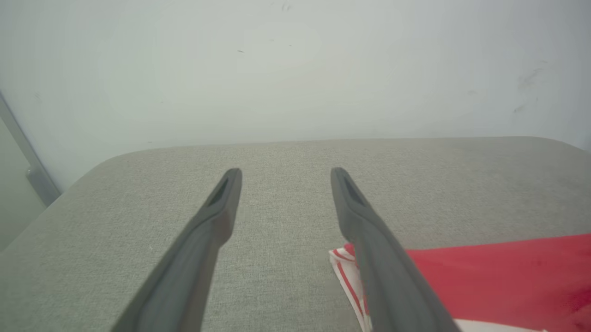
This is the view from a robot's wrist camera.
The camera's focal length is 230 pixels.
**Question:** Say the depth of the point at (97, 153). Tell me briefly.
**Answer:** Close to 62.7 cm.

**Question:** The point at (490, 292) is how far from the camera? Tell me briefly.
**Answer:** Roughly 21.1 cm from the viewpoint.

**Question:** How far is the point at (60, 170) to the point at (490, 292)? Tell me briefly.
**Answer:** Roughly 100.4 cm in a straight line.

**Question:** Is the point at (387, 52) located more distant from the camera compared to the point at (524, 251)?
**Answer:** Yes

